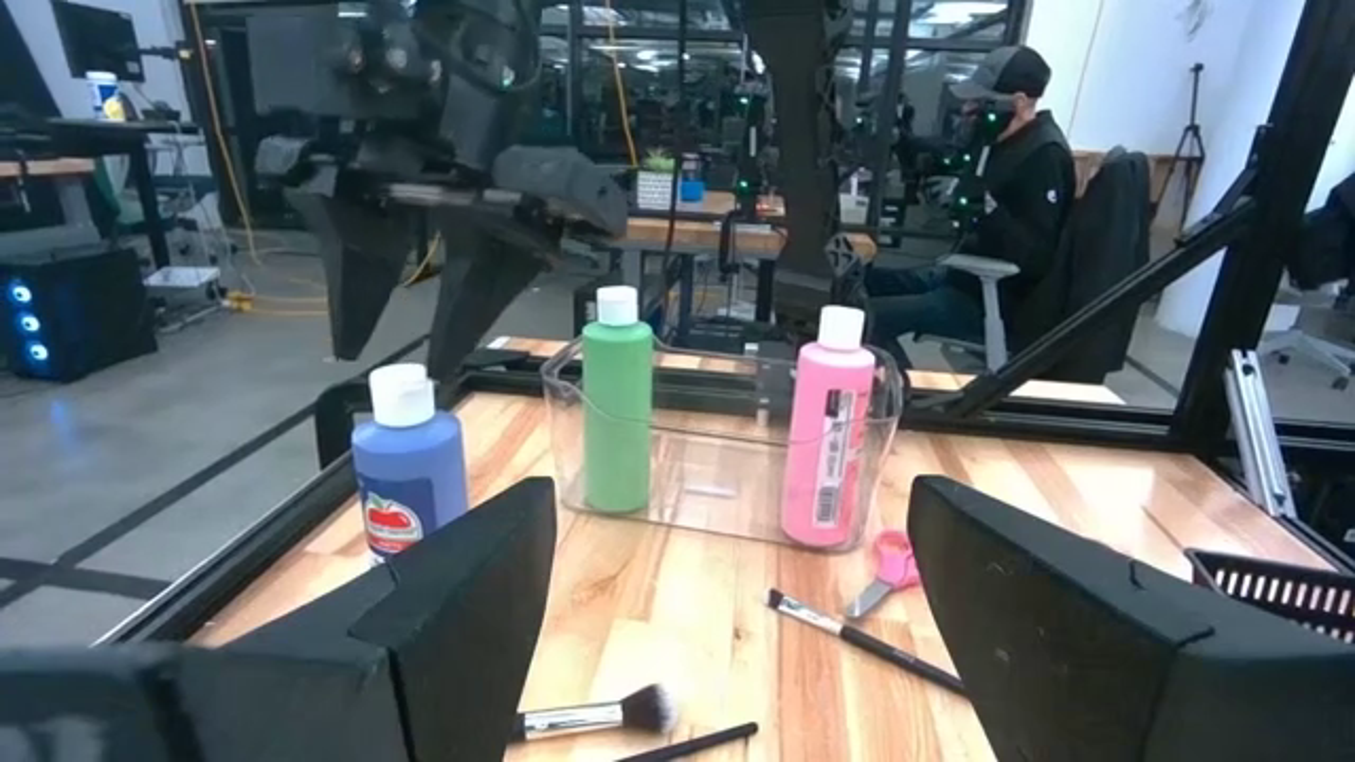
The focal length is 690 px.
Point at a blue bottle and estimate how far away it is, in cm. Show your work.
Position in the image: (407, 443)
Endpoints: (357, 466), (461, 452)
Span in the image = sqrt((461 - 357)^2 + (466 - 452)^2) = 105 px
Physical span ≈ 4.6 cm
Distance from the camera = focal length * physical span / span in the image = 690 * 4.6 / 105 = 30.2 cm
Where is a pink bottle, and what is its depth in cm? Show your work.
Position in the image: (835, 369)
Endpoints: (814, 544), (843, 307)
Span in the image = sqrt((843 - 814)^2 + (544 - 307)^2) = 239 px
Physical span ≈ 16.4 cm
Distance from the camera = focal length * physical span / span in the image = 690 * 16.4 / 239 = 47.3 cm
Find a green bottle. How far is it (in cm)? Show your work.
Position in the image: (619, 337)
Endpoints: (618, 286), (618, 511)
Span in the image = 511 - 286 = 225 px
Physical span ≈ 16.5 cm
Distance from the camera = focal length * physical span / span in the image = 690 * 16.5 / 225 = 50.6 cm
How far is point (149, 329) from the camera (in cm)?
307.8
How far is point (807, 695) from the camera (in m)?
0.358
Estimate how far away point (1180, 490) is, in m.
0.587
